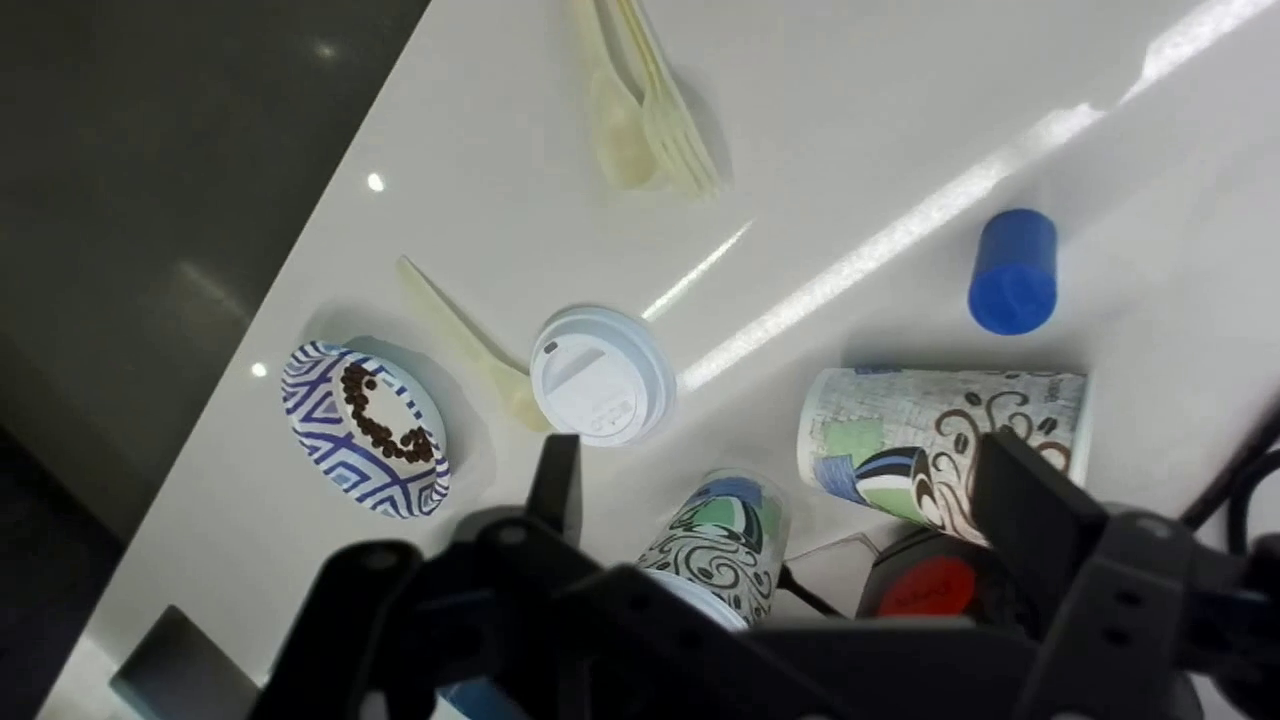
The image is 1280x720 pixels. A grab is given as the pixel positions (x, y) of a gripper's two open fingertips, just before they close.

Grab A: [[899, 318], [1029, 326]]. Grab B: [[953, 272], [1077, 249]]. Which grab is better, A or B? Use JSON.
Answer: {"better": "B", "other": "slips"}

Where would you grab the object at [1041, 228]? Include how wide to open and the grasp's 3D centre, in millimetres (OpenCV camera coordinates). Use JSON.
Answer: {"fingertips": [[945, 267], [1088, 267]], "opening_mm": 50, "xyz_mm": [146, -38, 290]}

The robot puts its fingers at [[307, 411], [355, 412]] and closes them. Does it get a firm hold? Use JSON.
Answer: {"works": true}

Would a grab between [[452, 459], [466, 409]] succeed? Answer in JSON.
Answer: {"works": false, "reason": "finger_hits_object"}

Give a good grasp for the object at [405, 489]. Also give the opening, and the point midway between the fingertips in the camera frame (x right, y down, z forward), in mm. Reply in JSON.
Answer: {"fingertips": [[310, 325], [351, 371]], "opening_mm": 44, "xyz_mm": [-232, -12, 542]}

